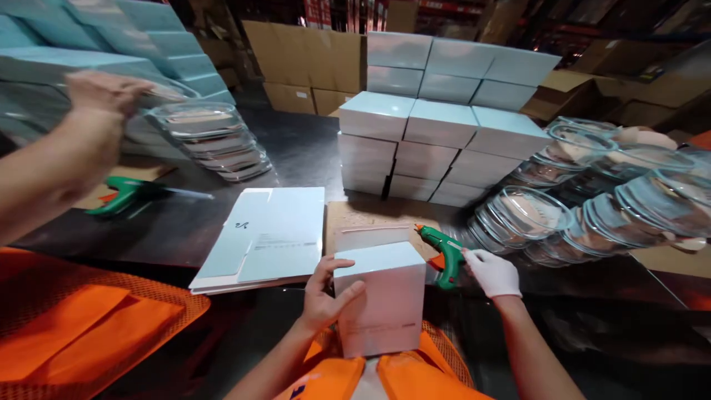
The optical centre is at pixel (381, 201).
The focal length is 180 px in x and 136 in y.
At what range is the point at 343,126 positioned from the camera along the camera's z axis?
335 mm

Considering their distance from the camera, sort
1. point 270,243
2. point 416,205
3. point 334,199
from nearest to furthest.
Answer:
point 270,243
point 334,199
point 416,205

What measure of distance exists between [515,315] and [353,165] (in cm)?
47.1

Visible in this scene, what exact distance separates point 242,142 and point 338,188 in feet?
0.92

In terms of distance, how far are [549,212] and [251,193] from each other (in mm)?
653

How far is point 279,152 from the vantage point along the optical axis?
0.64m

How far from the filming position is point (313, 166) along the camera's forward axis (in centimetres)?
60.1

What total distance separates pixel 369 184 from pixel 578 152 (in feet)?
1.47

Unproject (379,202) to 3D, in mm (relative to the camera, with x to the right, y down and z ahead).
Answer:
(-7, 3, 552)

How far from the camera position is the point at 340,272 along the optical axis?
255mm

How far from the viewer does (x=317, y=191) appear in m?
0.44

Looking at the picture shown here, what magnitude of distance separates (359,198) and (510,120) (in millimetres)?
438

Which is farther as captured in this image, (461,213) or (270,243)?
(461,213)

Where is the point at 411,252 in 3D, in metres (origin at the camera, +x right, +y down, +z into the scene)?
(0.053, 0.120, 0.313)

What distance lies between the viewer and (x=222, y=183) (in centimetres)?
59.1

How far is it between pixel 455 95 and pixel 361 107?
0.23 meters

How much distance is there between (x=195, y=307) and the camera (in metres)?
0.43

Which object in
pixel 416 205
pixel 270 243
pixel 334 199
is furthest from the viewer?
pixel 416 205

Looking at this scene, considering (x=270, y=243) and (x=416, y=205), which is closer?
(x=270, y=243)

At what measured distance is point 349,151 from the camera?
39.7cm

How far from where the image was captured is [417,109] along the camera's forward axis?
33.2 cm

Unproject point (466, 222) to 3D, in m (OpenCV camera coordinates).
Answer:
(0.243, 0.081, 0.507)
